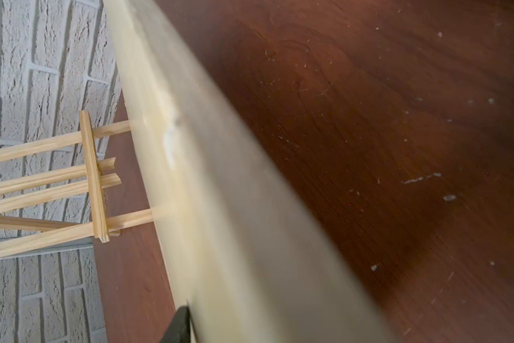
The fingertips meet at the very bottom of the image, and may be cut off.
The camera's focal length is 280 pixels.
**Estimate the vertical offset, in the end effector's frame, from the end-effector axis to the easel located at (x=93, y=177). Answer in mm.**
95 mm down

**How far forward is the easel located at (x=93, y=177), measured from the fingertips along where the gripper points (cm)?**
approximately 26.4 cm

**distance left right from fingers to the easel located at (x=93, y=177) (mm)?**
206 mm left

